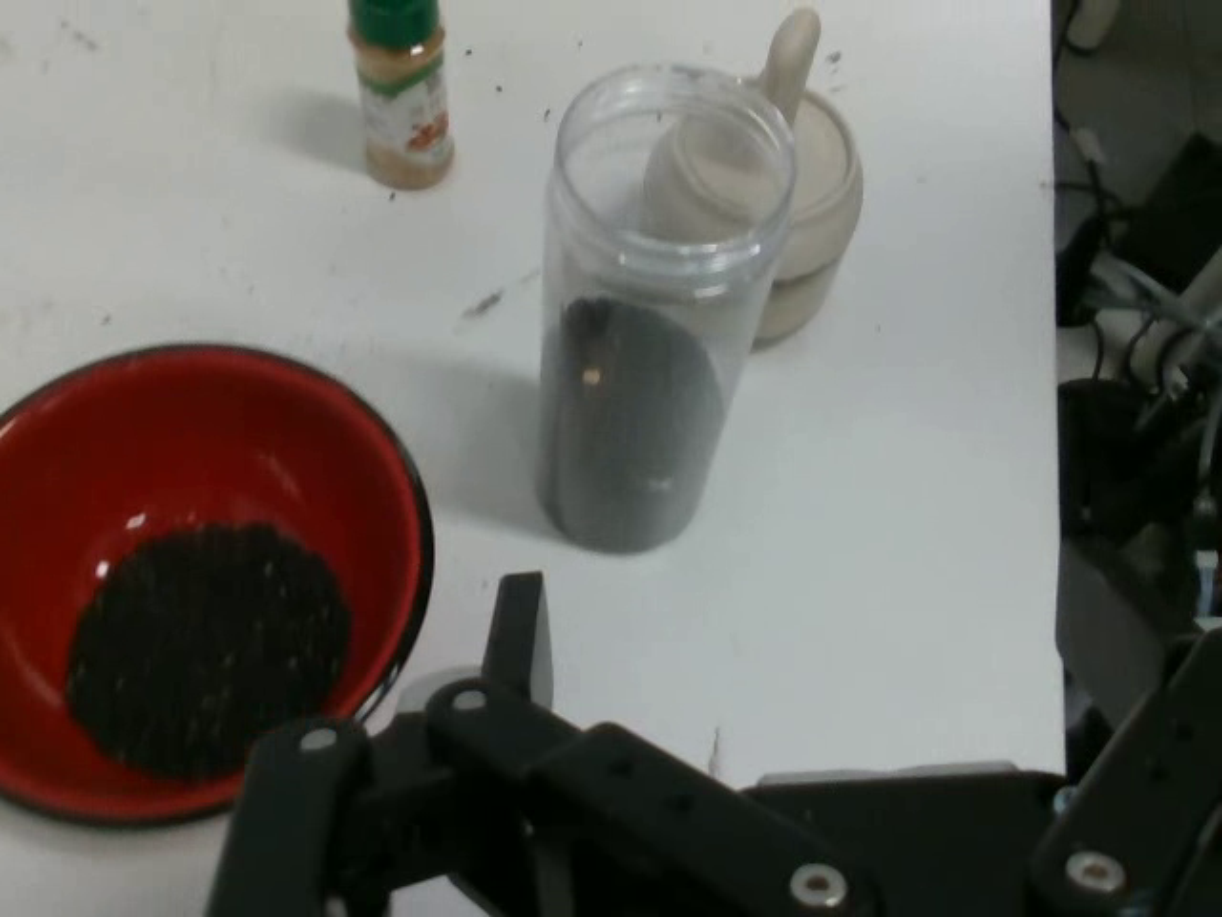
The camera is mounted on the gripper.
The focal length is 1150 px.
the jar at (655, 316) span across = 6.2 centimetres
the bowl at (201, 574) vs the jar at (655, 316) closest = the jar
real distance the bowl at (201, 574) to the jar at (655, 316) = 20.2 centimetres
